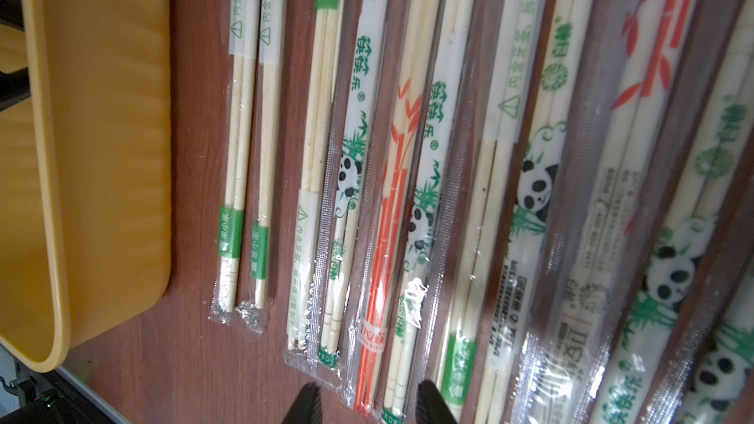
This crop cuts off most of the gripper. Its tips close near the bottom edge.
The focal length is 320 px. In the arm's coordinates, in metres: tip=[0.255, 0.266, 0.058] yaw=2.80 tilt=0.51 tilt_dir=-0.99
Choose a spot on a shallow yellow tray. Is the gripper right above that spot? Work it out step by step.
Shallow yellow tray: pixel (51, 173)
Going straight down, the gripper lands at: (420, 336)
Offset right in the image ~ -0.138 m
Offset up in the image ~ 0.062 m
Image right, in the arm's axes = (cos(yaw), sin(yaw)) = (cos(2.80), sin(2.80)) = (-0.942, 0.335)
Image up, in the arm's axes = (-sin(yaw), cos(yaw)) = (-0.335, -0.942)
Move = offset right * image right + offset up * image up = -0.138 * (-0.942, 0.335) + 0.062 * (-0.335, -0.942) = (0.109, -0.105) m
Goal = tip + move = (0.255, 0.266) + (0.109, -0.105) = (0.364, 0.161) m
Distance to move = sqrt(0.109**2 + (-0.105)**2) = 0.151 m
Lined up (within 0.02 m)? 0.151 >= 0.02, so no
